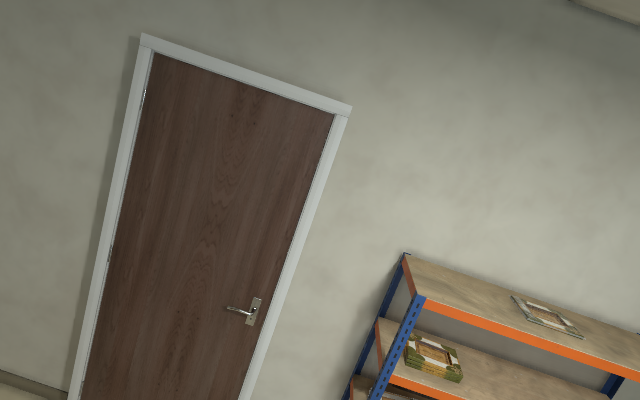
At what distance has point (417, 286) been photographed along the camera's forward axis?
1600 millimetres

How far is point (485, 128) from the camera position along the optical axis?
1772 mm

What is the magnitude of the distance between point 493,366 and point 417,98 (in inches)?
50.43

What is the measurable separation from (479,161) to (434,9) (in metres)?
0.660

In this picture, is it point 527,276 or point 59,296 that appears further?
point 59,296

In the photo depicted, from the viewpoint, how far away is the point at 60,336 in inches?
86.84

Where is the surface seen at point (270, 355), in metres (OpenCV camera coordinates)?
(-0.256, 0.804, 2.136)

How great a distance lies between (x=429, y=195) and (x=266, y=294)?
0.878 metres

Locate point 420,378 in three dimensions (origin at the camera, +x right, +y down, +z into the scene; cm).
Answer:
(40.1, 71.2, 164.9)

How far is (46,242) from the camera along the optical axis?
2.070m

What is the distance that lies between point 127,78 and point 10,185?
81.9 cm

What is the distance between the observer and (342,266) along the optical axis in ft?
6.501

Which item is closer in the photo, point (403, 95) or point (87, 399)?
point (403, 95)

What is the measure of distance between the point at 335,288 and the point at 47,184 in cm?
147.8

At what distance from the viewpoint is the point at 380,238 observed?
6.338 feet

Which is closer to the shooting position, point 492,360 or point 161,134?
point 161,134

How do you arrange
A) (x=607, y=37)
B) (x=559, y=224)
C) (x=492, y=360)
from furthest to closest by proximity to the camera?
(x=492, y=360), (x=559, y=224), (x=607, y=37)

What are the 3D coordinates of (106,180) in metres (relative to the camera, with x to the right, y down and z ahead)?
(-1.014, -0.093, 1.963)

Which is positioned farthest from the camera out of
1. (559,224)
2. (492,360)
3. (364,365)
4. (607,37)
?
(364,365)

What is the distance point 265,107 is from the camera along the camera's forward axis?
1716 millimetres

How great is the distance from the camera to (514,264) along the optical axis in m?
1.914

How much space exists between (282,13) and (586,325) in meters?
1.878

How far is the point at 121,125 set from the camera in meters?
1.890
